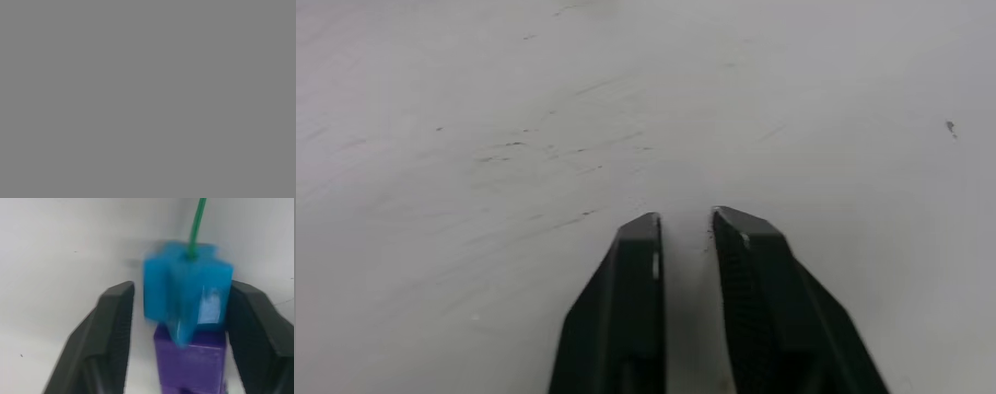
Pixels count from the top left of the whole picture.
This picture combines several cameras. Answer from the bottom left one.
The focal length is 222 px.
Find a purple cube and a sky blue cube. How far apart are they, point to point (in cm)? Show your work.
Purple cube: at (191, 360), depth ≈ 8.6 cm
Sky blue cube: at (186, 286), depth ≈ 7.5 cm
Gap in the image plane ≈ 3.0 cm
Depth gap = 8.6 − 7.5 = 1.1 cm
Distance = √(gap in the image plane² + depth gap²) = √(3.0² + 1.1²) = 3.2 cm
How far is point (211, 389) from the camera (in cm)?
9.1
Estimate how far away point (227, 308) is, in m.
0.084
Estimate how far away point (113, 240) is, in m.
0.101
